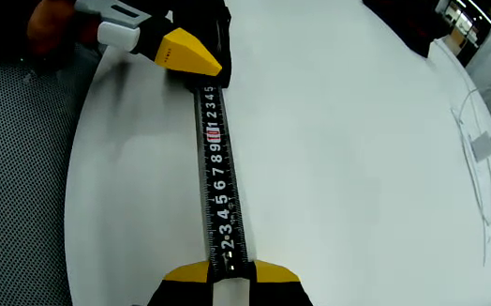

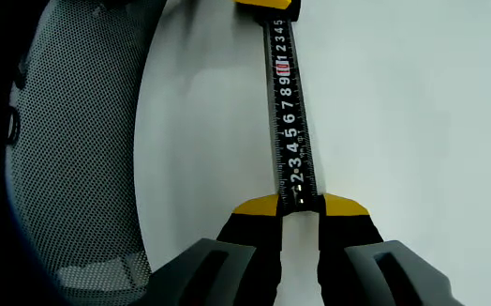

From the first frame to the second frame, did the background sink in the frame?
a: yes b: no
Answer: b
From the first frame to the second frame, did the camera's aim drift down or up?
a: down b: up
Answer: a
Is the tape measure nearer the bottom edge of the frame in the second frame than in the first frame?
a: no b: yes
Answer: a
